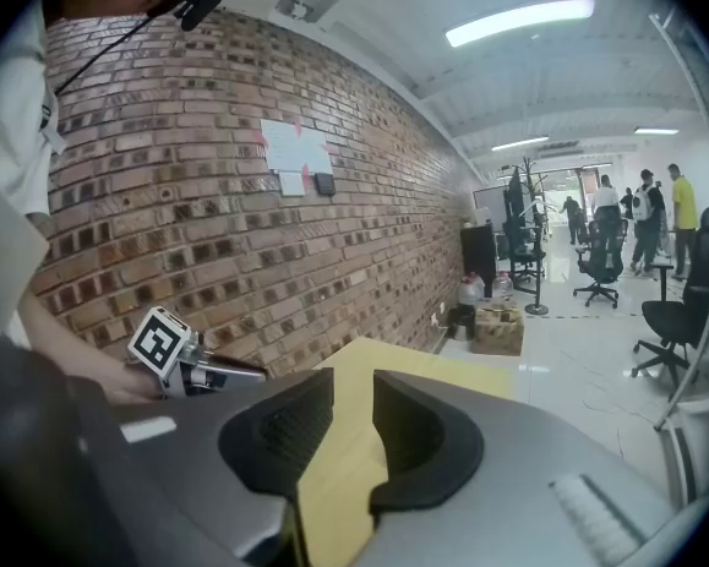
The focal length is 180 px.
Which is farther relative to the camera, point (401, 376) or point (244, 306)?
point (244, 306)

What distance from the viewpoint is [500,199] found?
2708 millimetres

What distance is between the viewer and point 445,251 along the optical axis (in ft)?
5.673

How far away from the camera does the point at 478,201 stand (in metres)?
3.087

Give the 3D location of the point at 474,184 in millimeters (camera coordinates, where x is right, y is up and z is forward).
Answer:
(2974, 2441, 3774)

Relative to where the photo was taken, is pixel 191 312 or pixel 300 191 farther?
pixel 300 191

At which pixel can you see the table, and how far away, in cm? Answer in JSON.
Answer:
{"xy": [355, 396], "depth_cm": 49.3}

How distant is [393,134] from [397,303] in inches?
47.55

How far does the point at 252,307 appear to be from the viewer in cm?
52.1

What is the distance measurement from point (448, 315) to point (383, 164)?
1539mm

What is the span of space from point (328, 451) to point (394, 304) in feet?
2.722

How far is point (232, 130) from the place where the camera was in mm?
428

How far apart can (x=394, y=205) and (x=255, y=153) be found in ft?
2.703

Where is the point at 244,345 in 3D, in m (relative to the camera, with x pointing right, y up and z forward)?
(-0.334, -0.191, 0.498)

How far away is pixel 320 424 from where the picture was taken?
9.3cm

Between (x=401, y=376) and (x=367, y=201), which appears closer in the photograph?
(x=401, y=376)

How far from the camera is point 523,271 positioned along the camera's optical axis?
242.0 cm

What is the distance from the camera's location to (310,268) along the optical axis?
66.8 centimetres
